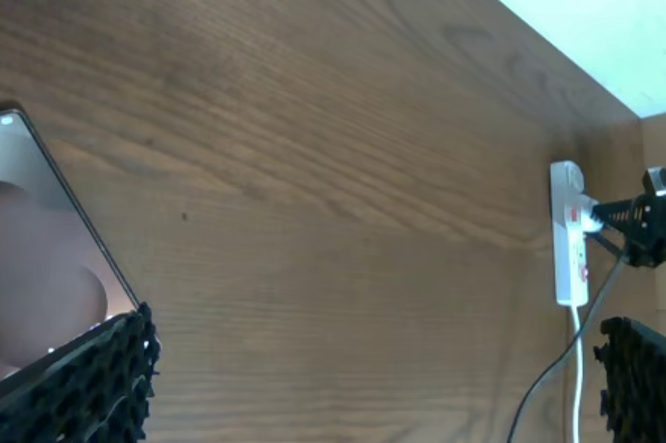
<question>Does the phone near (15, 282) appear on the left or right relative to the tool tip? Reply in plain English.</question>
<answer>left</answer>
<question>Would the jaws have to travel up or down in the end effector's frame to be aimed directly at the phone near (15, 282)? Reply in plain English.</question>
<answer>The gripper should go down.</answer>
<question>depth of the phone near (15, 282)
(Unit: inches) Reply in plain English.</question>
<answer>10.1 inches or so.</answer>
